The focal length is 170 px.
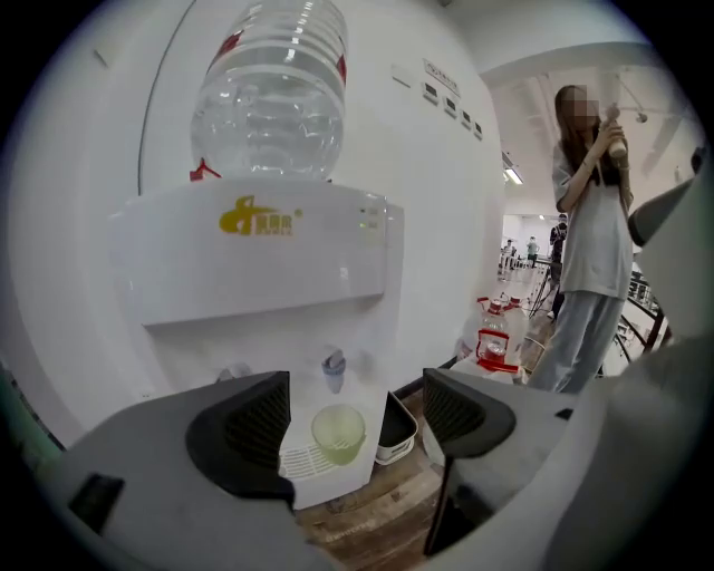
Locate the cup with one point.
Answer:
(337,434)

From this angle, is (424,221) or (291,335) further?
(424,221)

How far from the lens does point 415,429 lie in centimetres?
50.5

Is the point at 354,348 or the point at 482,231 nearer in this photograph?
the point at 354,348

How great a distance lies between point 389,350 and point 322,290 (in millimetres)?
145

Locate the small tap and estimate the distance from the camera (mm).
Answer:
(333, 369), 163 mm

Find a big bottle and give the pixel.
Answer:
(273, 95)

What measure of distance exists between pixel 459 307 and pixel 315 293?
91.1cm

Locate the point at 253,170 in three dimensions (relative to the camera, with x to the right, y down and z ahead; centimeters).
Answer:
(-13.4, -15.0, 17.2)

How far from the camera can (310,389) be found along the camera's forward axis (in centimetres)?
22.2

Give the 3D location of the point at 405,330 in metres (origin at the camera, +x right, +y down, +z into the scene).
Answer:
(0.200, 0.186, 0.671)

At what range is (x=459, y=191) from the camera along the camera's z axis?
63.9 centimetres

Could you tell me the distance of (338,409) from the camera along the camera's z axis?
0.252 meters

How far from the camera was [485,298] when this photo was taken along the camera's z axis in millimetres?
889

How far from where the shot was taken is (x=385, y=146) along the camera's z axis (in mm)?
440

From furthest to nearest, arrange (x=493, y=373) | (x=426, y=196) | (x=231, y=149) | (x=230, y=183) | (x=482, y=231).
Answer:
1. (x=482, y=231)
2. (x=426, y=196)
3. (x=493, y=373)
4. (x=231, y=149)
5. (x=230, y=183)

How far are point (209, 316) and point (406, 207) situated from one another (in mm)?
589

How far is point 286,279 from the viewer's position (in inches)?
5.28

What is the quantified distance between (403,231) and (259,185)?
0.152m

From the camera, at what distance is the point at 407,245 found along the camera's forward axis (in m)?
0.573
